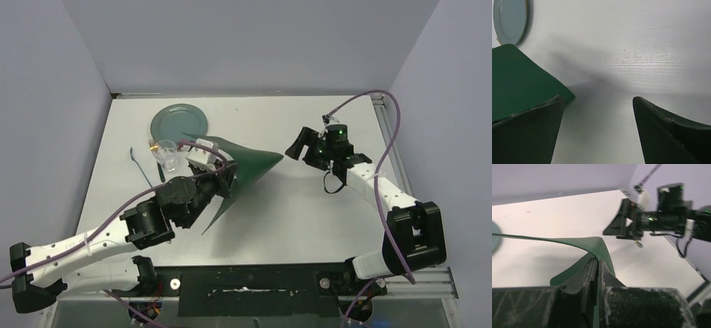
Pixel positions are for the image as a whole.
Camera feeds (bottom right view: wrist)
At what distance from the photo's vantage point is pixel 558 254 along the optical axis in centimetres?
49.7

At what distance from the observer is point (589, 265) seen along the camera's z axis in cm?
11.8

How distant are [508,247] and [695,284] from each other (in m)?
0.770

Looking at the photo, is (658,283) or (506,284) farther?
(658,283)

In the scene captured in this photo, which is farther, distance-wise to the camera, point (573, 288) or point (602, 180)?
point (602, 180)

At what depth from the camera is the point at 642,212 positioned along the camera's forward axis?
1.208 ft

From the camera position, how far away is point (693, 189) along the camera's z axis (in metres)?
0.604

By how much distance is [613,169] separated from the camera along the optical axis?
748mm

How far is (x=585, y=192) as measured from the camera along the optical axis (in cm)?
77.8

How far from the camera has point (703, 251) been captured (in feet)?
2.115

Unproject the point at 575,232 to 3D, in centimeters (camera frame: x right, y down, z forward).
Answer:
(-11.9, -6.5, 57.7)

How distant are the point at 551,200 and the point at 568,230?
20.9cm

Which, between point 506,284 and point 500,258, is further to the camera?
point 500,258

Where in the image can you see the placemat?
(584, 243)

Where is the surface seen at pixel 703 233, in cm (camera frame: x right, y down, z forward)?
(20.5, -2.8, 27.2)

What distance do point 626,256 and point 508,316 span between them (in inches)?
21.92

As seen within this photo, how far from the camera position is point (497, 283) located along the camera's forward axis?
0.392 m

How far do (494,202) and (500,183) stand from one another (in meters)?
0.093
